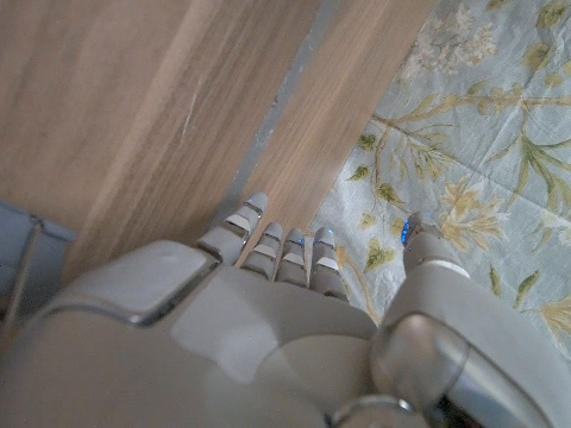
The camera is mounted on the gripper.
Query: How long would a straight line from pixel 375,295 to pixel 62,120 be, in meters? Number only.
Result: 0.413
Query: More than 0.1 metres between the camera and pixel 534,58?
Result: Yep
Query: What's the camera depth reading for pixel 62,120, in meters? Number only.
Result: 0.098
Query: what depth is pixel 522,186 at
Answer in meters. Number only.
Result: 0.327
Query: Give the depth of pixel 137,113 relative to the camera. Answer in meters. Number only.
Result: 0.116
Query: What is the distance between the camera and pixel 375,295, in meters? Number only.
Result: 0.413
Query: Relative to the camera, is pixel 325,164 farther off than pixel 20,115?
Result: Yep
